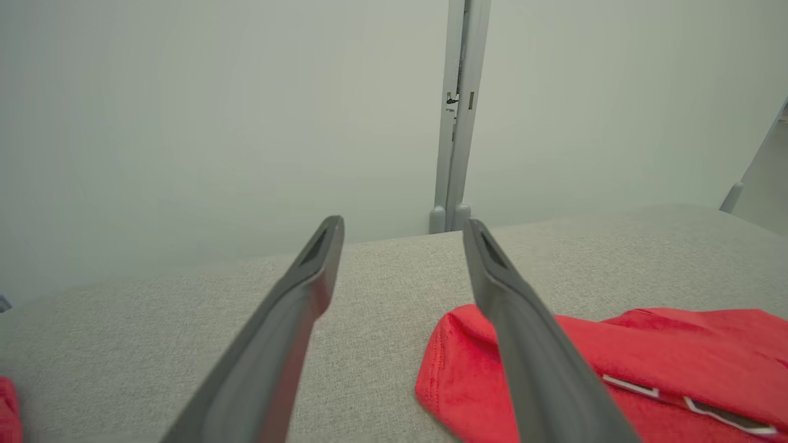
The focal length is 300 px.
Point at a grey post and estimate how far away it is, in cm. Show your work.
Position in the image: (463, 117)
Edge pixels: (441, 114), (475, 118)
Span in pixels = √((475 − 441)² + (118 − 114)²) = 34 px
Physical span ≈ 7.2 cm
Distance from the camera = focal length × physical span ÷ span in pixels = 300 × 7.2 ÷ 34 = 63.5 cm
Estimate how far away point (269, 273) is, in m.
0.331
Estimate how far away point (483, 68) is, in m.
0.572
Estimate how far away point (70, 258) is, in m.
0.568
